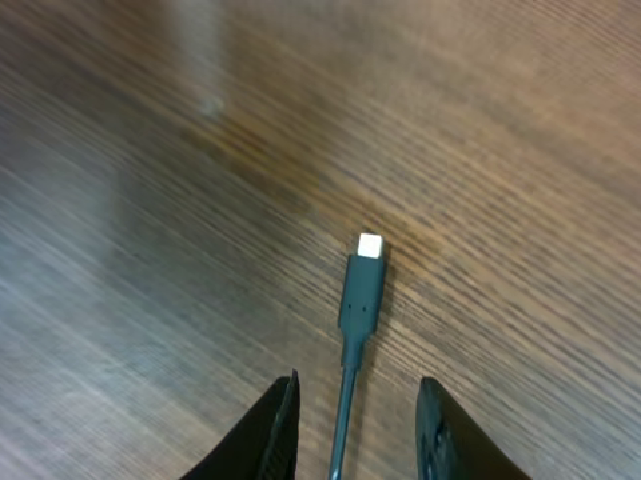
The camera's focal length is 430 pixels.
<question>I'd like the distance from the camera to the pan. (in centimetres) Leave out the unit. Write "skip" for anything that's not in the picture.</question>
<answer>skip</answer>
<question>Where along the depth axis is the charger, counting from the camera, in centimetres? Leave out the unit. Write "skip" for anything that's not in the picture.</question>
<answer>12.9</answer>
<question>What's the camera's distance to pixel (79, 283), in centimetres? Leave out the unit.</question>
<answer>15.3</answer>
